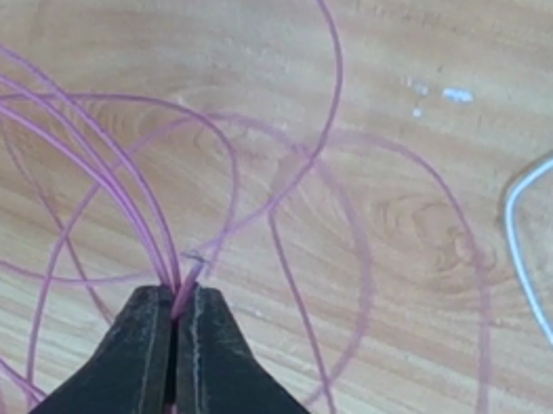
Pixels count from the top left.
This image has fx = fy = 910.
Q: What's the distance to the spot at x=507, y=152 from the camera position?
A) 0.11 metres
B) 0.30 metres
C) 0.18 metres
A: B) 0.30 metres
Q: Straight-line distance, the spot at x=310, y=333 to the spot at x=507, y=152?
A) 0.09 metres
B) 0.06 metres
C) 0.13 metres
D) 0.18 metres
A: A) 0.09 metres
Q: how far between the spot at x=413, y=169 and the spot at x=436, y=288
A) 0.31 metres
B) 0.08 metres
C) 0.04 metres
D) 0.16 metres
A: C) 0.04 metres
